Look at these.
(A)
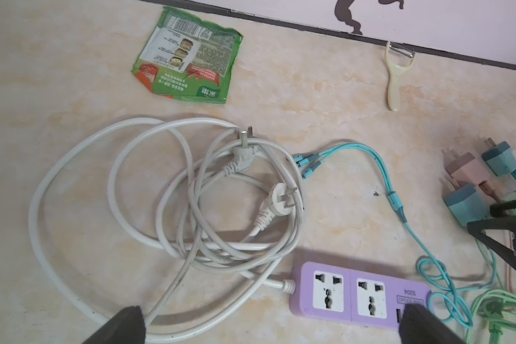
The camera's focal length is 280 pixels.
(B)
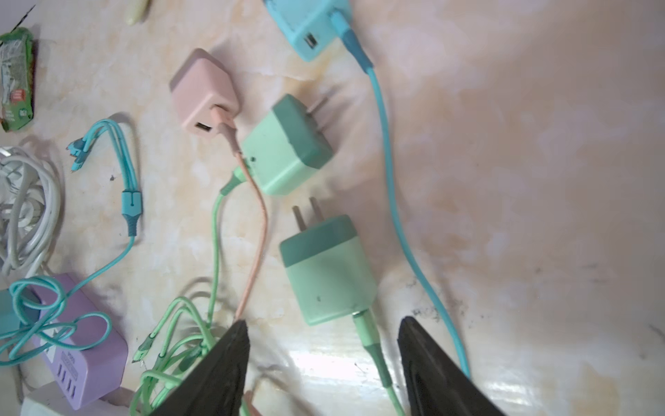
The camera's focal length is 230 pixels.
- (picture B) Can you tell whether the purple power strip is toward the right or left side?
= left
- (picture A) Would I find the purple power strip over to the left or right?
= right
